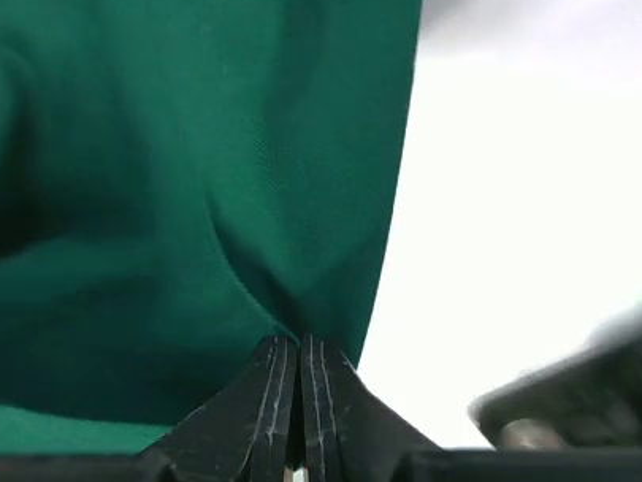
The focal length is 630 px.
The point at (236, 30) or the point at (636, 325), which one's closer?
[1] the point at (636, 325)
[2] the point at (236, 30)
[2]
Is the point at (295, 37) nearer to the camera than the point at (444, 303), or the other way round?
[1] the point at (444, 303)
[2] the point at (295, 37)
[2]
Quick one: depth of the point at (406, 218)?
[1] 16 cm
[2] 26 cm
[3] 43 cm
[2]
